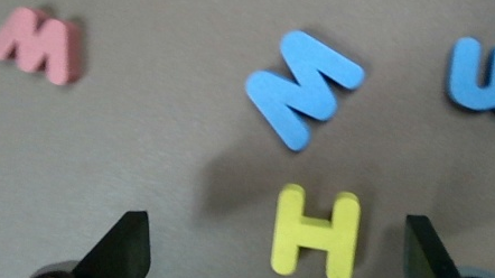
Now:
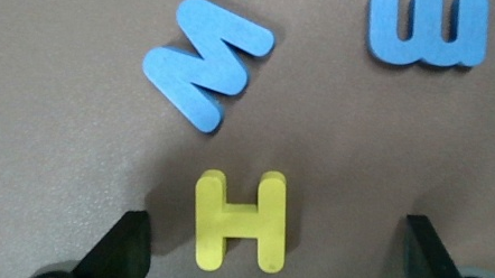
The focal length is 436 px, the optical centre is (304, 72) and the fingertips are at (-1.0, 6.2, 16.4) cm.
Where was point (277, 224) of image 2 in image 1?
[347, 240]
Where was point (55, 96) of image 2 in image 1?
[164, 103]
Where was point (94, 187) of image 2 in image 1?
[187, 186]
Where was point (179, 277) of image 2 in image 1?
[252, 277]
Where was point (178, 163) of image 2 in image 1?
[264, 174]
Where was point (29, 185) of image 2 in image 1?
[133, 177]
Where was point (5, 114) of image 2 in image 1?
[120, 114]
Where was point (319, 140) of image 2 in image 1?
[393, 169]
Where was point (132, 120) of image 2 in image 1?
[229, 131]
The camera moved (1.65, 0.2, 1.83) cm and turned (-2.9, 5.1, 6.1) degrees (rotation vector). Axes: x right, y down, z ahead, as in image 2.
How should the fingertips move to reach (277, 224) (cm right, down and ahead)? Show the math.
Same point in image 1: (347, 240)
Lens distortion: small
Corrected for the turn = (347, 240) rotated by (2.9, -5.1, -6.1) degrees = (324, 211)
Parallax in x = 324 − 277 = 47 px
Pixels from centre = 324 − 304 = 20 px
Depth = (focal length × move right − pixels from centre × move ahead) ÷ parallax = (436 × 1.65 − 20 × 1.83) ÷ 47 = (719.4 − 36.6) ÷ 47 = 682.8 ÷ 47 = 14.5 cm
Right of the camera = (x − centre x) × depth ÷ focal length = (277 − 304) × 14.5 ÷ 436 = -0.9 cm
Down from the camera = (y − centre y) × depth ÷ focal length = (224 − 72) × 14.5 ÷ 436 = 5.1 cm
Offset = (right, down, depth) − fingertips = (-0.9, 5.1, 14.5) − (-1.0, 6.2, 16.4) = (0.1, -1.1, -1.9) cm
Would the fingertips close on that exact spot? maybe
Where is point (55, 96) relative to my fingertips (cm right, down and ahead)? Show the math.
Same point in image 1: (164, 103)
Lens distortion: small
Corrected for the turn = (164, 103) rotated by (2.9, -5.1, -6.1) degrees = (124, 99)
Parallax in x = 124 − 55 = 69 px
Pixels from centre = 124 − 304 = -180 px
Depth = (focal length × move right − pixels from centre × move ahead) ÷ parallax = (436 × 1.65 − (-180) × 1.83) ÷ 69 = (719.4 − (-329.4)) ÷ 69 = 1048.8 ÷ 69 = 15.2 cm
Right of the camera = (x − centre x) × depth ÷ focal length = (55 − 304) × 15.2 ÷ 436 = -8.7 cm
Down from the camera = (y − centre y) × depth ÷ focal length = (96 − 72) × 15.2 ÷ 436 = 0.8 cm
Offset = (right, down, depth) − fingertips = (-8.7, 0.8, 15.2) − (-1.0, 6.2, 16.4) = (-7.7, -5.4, -1.2) cm
Would the fingertips close on that exact spot? no
